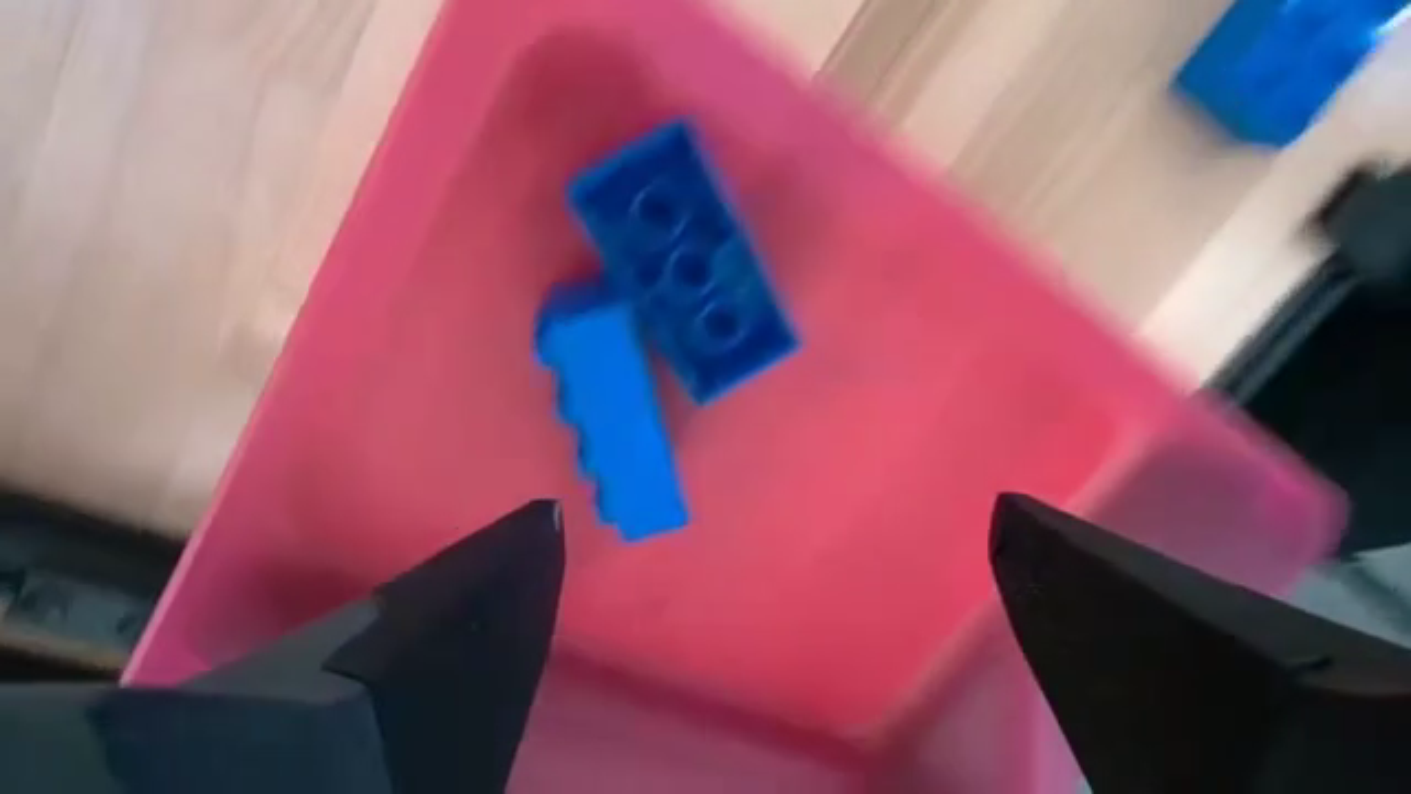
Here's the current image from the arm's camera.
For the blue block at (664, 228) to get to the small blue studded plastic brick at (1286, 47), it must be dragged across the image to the right.
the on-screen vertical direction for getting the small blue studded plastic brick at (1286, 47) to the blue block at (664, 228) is down
